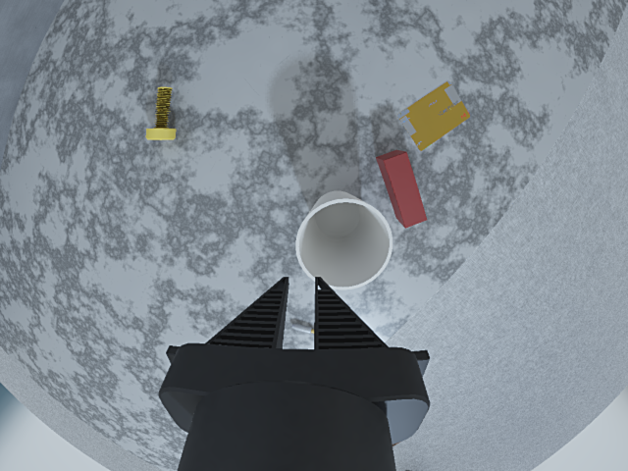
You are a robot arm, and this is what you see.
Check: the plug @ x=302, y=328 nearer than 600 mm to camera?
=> yes
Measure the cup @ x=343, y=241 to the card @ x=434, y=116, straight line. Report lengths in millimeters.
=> 192 mm
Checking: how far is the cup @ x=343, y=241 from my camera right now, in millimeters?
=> 359 mm
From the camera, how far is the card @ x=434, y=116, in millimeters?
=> 323 mm
